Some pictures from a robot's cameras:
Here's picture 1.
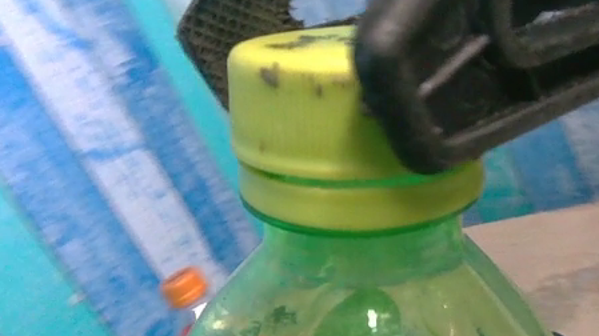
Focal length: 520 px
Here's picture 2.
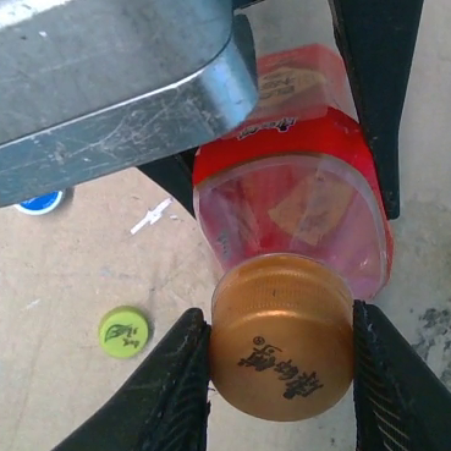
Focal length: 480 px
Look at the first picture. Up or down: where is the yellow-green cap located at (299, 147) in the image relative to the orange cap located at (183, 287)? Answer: up
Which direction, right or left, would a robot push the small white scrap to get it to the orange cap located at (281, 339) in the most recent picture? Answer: right
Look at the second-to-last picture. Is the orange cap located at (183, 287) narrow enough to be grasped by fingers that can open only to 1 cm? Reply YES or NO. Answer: NO
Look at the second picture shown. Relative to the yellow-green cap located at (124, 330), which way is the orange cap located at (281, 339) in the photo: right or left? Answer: right
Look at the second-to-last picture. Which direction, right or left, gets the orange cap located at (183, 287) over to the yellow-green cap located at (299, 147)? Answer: right
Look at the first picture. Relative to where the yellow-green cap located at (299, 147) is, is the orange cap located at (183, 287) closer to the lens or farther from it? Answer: farther
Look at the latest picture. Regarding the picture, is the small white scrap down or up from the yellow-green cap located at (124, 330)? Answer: up
